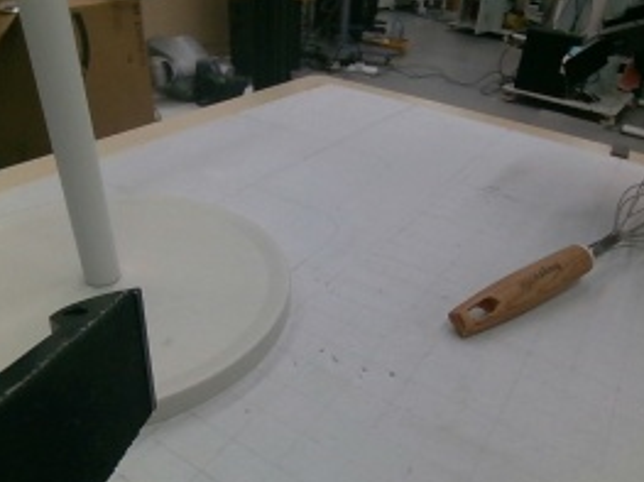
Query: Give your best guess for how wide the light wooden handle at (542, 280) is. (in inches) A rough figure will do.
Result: 1 inch
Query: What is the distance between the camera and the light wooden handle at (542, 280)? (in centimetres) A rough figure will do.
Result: 33 centimetres
